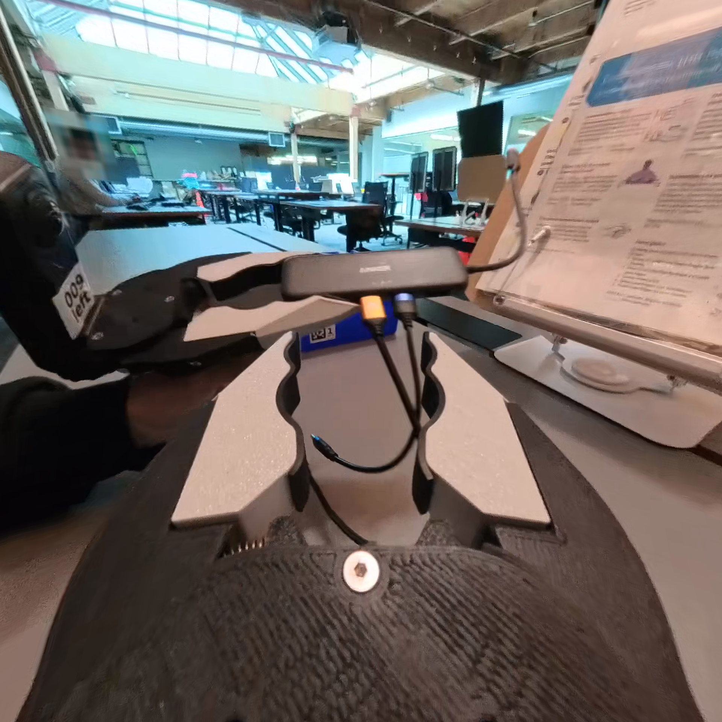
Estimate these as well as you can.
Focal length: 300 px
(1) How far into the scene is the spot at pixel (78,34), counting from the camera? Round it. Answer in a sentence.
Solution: The camera is 445 cm from the spot at pixel (78,34).
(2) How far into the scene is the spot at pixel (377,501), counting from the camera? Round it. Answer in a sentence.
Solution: The camera is 24 cm from the spot at pixel (377,501).
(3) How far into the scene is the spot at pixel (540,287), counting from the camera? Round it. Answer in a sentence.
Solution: The camera is 33 cm from the spot at pixel (540,287).
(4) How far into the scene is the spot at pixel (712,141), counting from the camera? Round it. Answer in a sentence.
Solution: The camera is 26 cm from the spot at pixel (712,141).
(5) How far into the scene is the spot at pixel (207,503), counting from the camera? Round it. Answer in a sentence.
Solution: The camera is 6 cm from the spot at pixel (207,503).
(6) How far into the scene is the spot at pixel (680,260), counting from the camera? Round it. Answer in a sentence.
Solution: The camera is 26 cm from the spot at pixel (680,260).
